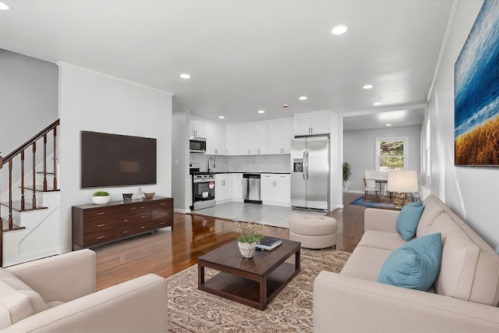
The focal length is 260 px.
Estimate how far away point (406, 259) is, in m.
1.303
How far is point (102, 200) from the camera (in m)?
3.686
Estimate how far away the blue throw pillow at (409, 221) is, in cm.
249.6
